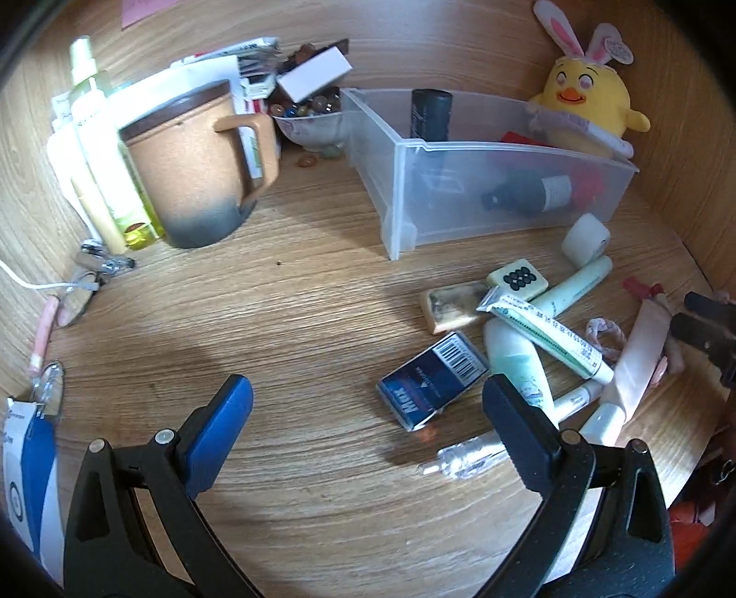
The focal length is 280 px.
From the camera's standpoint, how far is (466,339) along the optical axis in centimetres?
13.3

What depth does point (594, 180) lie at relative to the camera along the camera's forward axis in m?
0.160

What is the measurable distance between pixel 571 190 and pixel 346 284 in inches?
7.34

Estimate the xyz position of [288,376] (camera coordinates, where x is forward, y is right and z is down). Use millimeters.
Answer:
(131, -39, 38)

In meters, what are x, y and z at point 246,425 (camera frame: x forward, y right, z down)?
(0.115, -0.057, 0.060)

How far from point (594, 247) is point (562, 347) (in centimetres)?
9.6

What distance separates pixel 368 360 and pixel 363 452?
0.149 ft

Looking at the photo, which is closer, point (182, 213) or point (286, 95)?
point (182, 213)

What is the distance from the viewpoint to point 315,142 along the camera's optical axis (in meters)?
0.264

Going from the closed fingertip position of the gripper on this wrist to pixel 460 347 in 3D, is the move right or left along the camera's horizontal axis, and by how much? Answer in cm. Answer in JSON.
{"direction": "right", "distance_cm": 4.5}

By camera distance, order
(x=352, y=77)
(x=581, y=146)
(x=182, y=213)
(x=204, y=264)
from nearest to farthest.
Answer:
1. (x=182, y=213)
2. (x=204, y=264)
3. (x=581, y=146)
4. (x=352, y=77)

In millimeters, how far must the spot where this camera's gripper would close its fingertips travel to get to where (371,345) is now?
16

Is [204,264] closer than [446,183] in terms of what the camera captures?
No

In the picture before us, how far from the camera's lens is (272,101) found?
23.7 cm

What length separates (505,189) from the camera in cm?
15.5

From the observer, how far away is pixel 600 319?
13.2 centimetres

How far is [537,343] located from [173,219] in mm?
237

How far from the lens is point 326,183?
0.241 m

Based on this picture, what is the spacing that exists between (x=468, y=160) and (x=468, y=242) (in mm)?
68

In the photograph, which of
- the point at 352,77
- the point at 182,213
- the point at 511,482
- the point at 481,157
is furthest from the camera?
the point at 352,77

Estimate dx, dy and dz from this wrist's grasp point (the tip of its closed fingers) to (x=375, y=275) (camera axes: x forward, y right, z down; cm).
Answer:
(4.0, 0.5, -4.8)

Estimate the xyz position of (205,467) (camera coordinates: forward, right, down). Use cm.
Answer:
(6.3, -4.9, 5.1)

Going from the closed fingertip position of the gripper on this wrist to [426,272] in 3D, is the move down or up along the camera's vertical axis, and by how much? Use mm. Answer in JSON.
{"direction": "up", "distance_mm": 50}

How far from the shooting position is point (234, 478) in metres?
0.098

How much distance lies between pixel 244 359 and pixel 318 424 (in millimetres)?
53

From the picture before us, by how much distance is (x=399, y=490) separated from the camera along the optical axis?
0.319ft

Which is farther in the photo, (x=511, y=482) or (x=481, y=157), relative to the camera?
(x=481, y=157)
